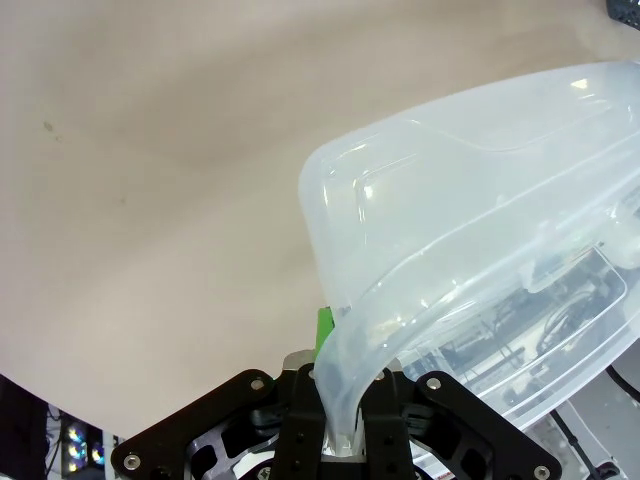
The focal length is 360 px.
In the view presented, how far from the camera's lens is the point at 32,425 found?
38.53 inches

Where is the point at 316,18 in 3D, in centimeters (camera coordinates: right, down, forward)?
(-0.3, -16.8, 23.2)

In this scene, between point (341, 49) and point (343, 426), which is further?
point (341, 49)

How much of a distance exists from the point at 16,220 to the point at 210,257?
191 millimetres

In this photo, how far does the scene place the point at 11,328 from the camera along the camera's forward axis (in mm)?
294

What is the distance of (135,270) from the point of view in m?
0.312

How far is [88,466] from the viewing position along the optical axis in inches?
53.81

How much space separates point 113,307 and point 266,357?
0.210 m

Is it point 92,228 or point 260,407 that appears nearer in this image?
point 260,407

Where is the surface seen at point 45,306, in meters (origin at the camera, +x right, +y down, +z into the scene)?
(-0.286, 0.064, 0.297)

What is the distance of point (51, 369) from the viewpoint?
0.349 meters

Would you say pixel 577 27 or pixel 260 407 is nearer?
pixel 260 407

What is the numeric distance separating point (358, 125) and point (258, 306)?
0.728 feet

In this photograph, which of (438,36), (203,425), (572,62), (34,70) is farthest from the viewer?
(572,62)

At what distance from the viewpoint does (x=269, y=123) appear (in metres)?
0.274

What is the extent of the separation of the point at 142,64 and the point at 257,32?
0.085m

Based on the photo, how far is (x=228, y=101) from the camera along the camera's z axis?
0.252 m

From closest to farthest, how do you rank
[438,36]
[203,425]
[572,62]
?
[203,425], [438,36], [572,62]

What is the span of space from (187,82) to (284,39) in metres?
0.077

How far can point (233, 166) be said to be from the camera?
28.6cm

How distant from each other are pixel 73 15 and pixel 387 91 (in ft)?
0.843

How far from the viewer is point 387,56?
26.7 cm

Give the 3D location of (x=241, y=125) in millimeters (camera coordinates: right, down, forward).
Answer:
(-61, -93, 268)
